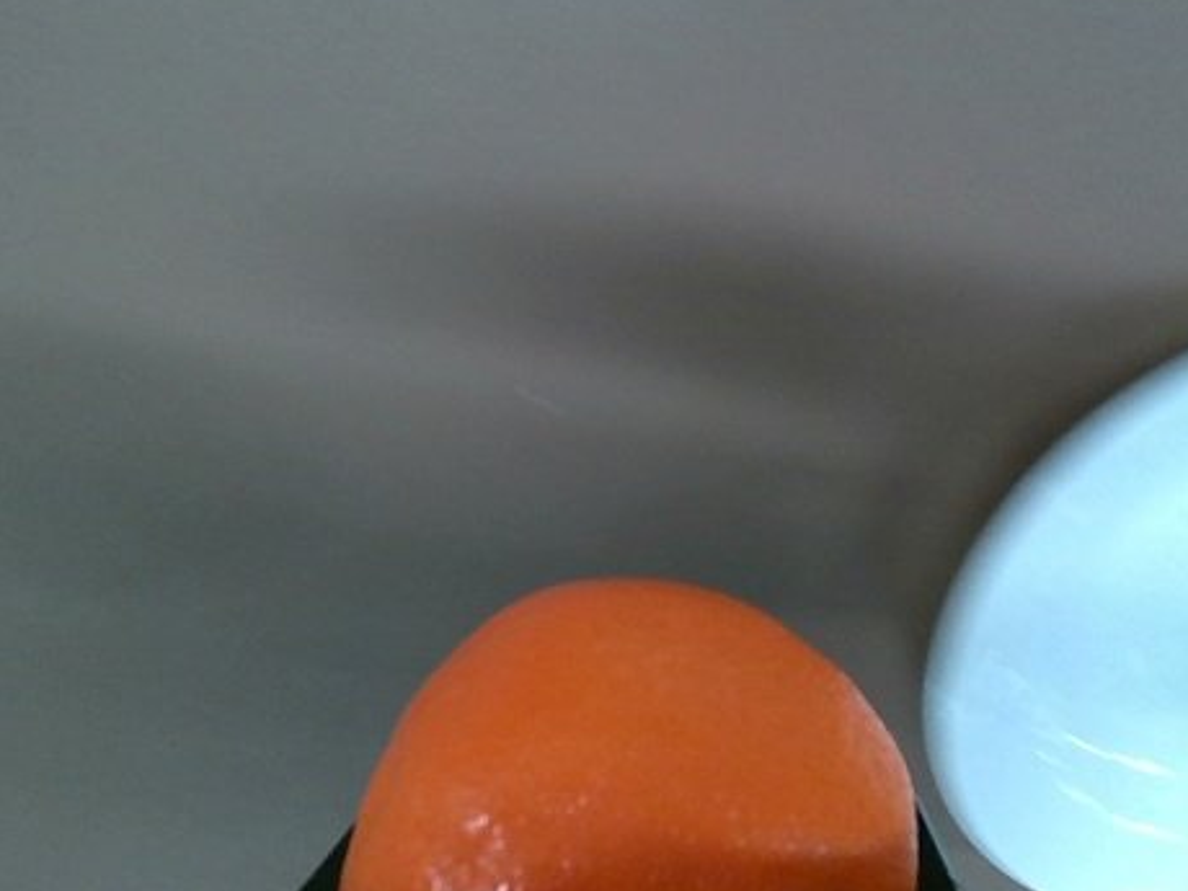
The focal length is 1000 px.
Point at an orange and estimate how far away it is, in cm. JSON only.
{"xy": [634, 843], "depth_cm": 10.7}
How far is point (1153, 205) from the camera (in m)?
0.266
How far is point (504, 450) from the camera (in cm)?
28.0
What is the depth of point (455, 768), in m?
0.114
